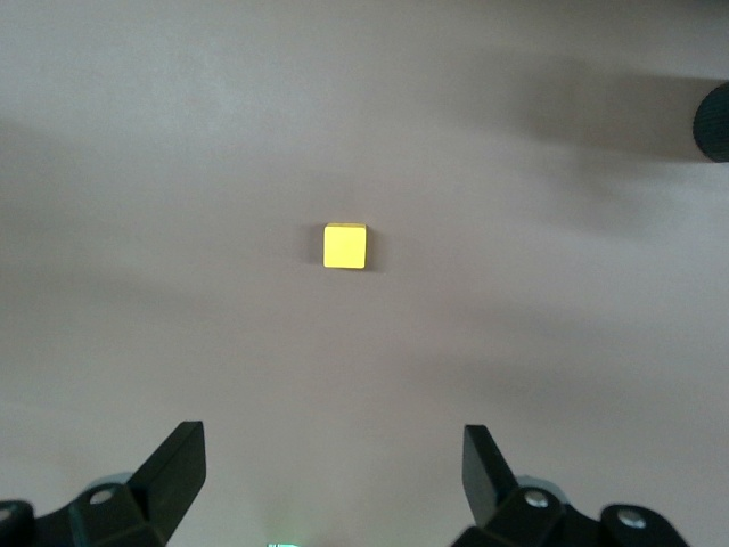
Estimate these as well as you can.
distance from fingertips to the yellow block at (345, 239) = 37.8 cm
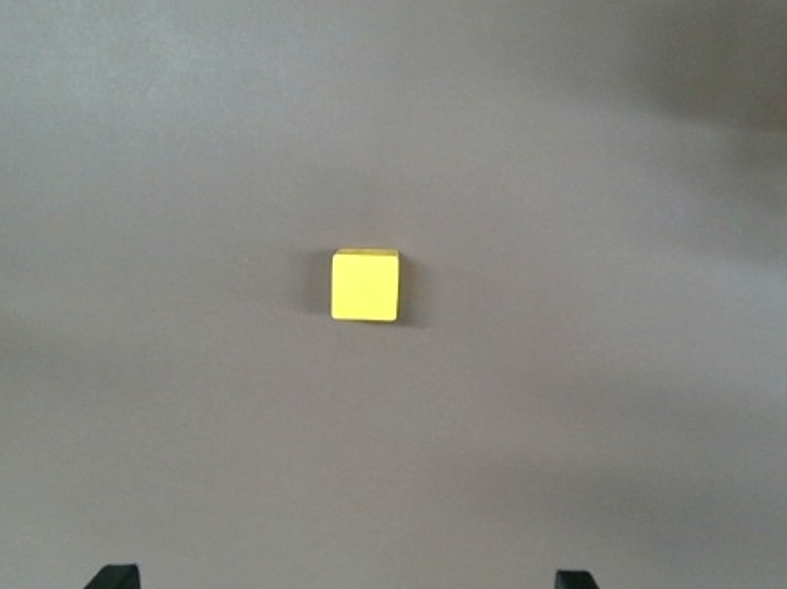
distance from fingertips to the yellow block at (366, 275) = 37.8 cm
